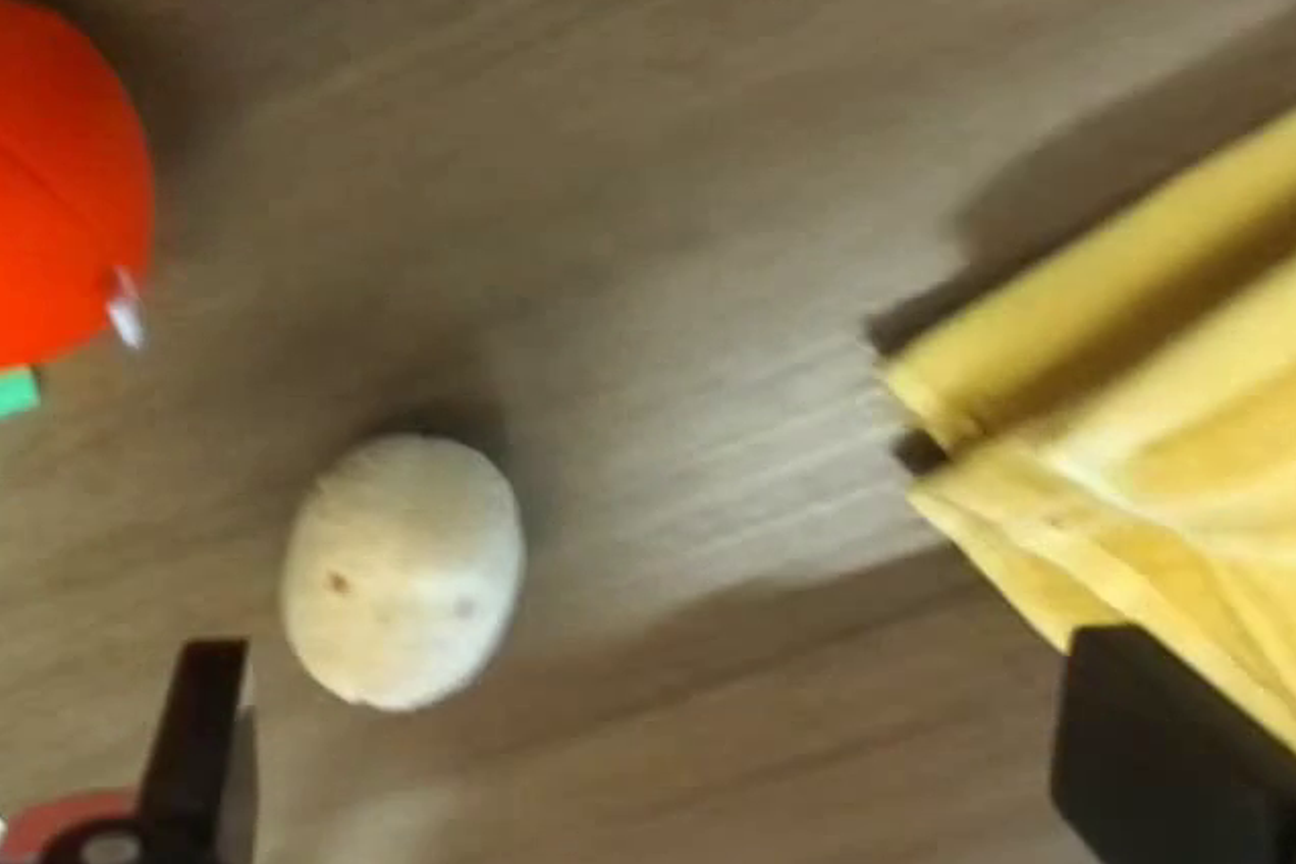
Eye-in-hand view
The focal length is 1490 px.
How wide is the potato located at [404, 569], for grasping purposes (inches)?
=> 1.6 in
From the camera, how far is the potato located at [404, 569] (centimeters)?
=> 25.1 cm
